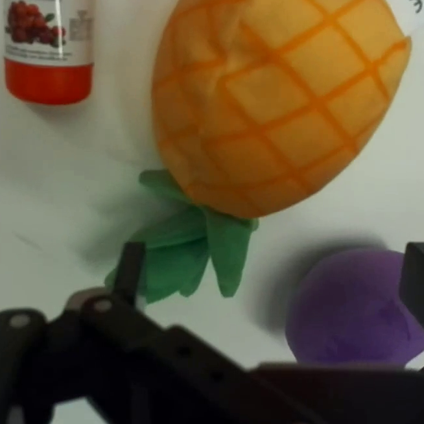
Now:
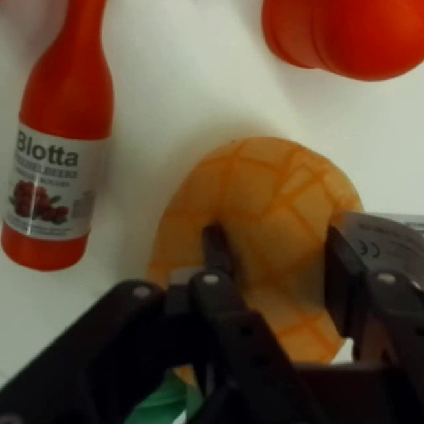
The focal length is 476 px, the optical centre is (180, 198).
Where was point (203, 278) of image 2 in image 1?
on the gripper
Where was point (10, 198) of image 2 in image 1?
[5, 27]
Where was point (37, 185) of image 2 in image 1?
[29, 2]
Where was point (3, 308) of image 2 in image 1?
[22, 174]
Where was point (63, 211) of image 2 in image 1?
[60, 31]
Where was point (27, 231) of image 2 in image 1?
[26, 59]
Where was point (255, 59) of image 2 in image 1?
out of view
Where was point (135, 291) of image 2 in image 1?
on the gripper
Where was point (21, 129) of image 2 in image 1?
out of view
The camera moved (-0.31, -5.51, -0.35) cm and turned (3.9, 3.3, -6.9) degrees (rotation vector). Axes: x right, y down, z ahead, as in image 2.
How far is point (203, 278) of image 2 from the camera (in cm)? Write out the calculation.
In image 1: it moves with the camera, so can't triangulate
Depth by eye ~ 12.7 cm
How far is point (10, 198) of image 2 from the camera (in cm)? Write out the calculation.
In image 1: (5, 27)
Lens distortion: small
With the camera's turn undone = (5, 27) rotated by (-3.9, -3.3, 6.9) degrees = (-2, 38)
Parallax in y = 38 - 198 = -160 px
Pixels from centre = 38 - 198 = -160 px
Depth = (focal length * move down - pixels from centre * move ahead) / parallax = (476 * (-5.51) - (-160) * (-0.35)) / (-160) = (-2622.76 - 56) / (-160) = -2678.76 / (-160) = 16.7 cm
